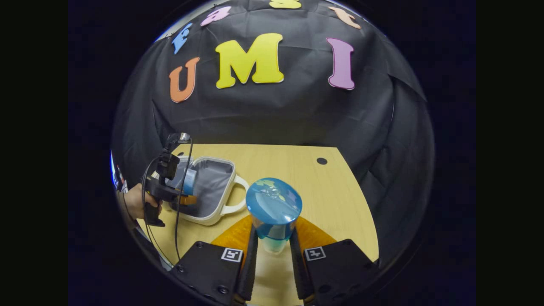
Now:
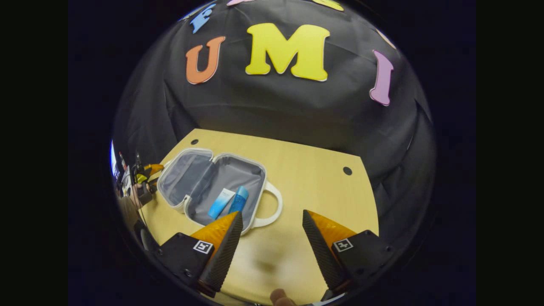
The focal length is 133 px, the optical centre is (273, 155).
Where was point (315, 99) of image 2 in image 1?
[276, 100]
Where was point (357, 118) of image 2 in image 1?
[320, 111]
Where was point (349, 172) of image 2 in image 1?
[324, 162]
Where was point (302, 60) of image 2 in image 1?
[260, 68]
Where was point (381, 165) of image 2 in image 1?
[361, 151]
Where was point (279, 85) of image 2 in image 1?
[244, 93]
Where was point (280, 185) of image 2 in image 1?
[251, 180]
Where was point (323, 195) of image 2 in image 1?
[296, 184]
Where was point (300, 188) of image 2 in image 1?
hidden
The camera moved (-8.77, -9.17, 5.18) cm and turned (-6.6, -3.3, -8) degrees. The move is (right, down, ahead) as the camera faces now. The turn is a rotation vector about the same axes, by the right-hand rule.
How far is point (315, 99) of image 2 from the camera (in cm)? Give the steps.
Same point in image 1: (276, 100)
Lens distortion: too large to triangulate
Depth ≈ 52.4 cm
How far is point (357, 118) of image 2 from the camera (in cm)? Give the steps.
Same point in image 1: (320, 111)
Lens distortion: too large to triangulate
Depth ≈ 54.2 cm
